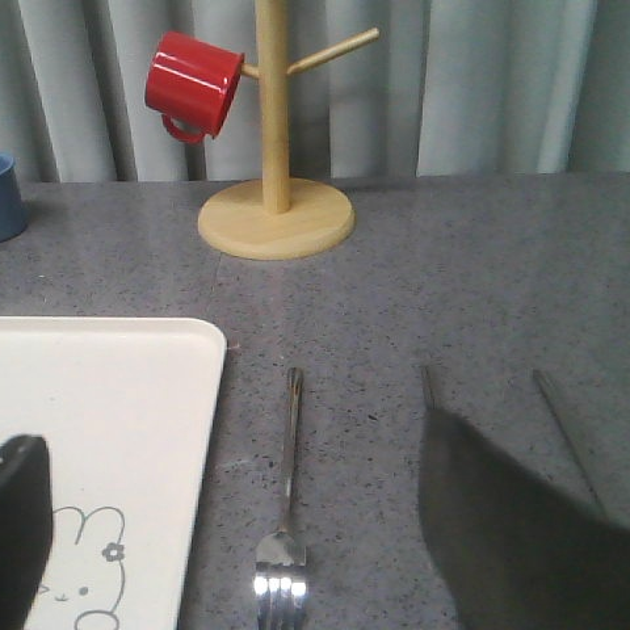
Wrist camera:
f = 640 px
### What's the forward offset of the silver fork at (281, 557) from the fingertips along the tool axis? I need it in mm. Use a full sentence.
Along where the gripper points, the separation between its tips and the silver fork at (281, 557) is 158 mm.

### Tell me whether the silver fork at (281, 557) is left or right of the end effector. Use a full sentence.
The silver fork at (281, 557) is positioned to the gripper's right.

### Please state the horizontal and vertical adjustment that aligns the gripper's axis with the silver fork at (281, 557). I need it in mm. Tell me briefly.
Move 23 mm right and 161 mm down.

